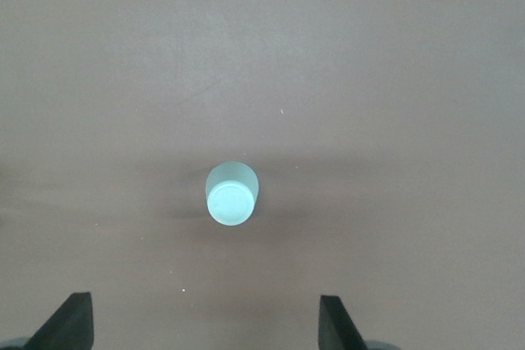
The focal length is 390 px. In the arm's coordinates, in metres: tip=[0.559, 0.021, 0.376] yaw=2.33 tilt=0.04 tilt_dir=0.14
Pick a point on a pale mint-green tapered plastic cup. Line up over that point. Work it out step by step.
Pale mint-green tapered plastic cup: at (231, 182)
Spot straight below the gripper: (229, 176)
Offset right in the image ≈ 0.002 m
Offset up in the image ≈ -0.003 m
Image right, in the arm's axes = (cos(yaw), sin(yaw)) = (cos(2.33), sin(2.33)) = (-0.688, 0.725)
Image up, in the arm's axes = (-sin(yaw), cos(yaw)) = (-0.725, -0.688)
Move = offset right · image right + offset up · image up = 0.002 · (-0.688, 0.725) + (-0.003) · (-0.725, -0.688) = (0.001, 0.004) m
New position = tip + move = (0.559, 0.021) + (0.001, 0.004) = (0.560, 0.025) m
Length of the move = √(0.001² + 0.004²) = 0.004 m
Lined up before moving (within 0.02 m)? 0.004 < 0.02, so yes
